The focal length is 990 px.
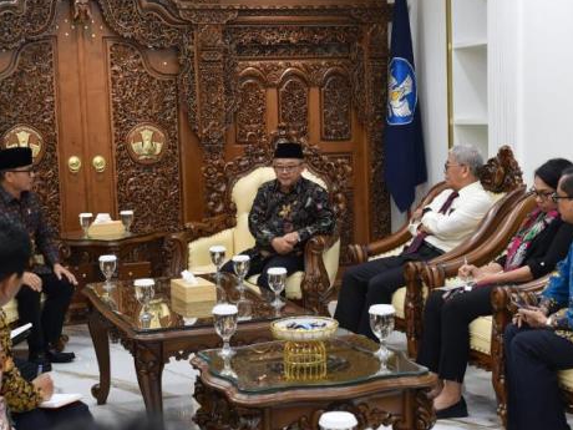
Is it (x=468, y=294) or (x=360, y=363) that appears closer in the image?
(x=360, y=363)

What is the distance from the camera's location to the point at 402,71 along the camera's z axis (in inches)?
249

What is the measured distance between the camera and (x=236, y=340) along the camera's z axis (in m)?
3.81

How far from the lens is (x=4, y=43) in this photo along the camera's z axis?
19.2 ft

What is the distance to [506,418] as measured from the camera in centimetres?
386

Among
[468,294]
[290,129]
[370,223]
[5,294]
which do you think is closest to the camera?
[5,294]

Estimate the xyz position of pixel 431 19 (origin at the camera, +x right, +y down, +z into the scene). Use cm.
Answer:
(92, -123, 620)

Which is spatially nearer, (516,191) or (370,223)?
(516,191)

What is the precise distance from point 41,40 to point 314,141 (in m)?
1.86

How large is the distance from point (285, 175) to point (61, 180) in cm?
158

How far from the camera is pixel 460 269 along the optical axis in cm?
449

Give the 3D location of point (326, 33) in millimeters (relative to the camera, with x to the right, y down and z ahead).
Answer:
(267, -1198, 6479)

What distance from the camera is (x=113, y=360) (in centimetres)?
523

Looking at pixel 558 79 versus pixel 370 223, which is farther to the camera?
pixel 370 223

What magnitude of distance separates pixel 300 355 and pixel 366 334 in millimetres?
1820

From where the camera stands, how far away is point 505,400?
384cm

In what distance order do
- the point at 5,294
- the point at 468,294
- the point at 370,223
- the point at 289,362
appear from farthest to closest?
the point at 370,223 > the point at 468,294 > the point at 289,362 > the point at 5,294

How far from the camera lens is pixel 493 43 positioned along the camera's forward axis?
537cm

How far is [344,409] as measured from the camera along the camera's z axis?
9.79ft

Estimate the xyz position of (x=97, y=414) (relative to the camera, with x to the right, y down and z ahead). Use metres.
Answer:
(-0.83, 0.88, 4.36)

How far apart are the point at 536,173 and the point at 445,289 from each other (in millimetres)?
633

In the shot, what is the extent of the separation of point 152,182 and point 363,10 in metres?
1.77

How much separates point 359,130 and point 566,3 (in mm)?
2087
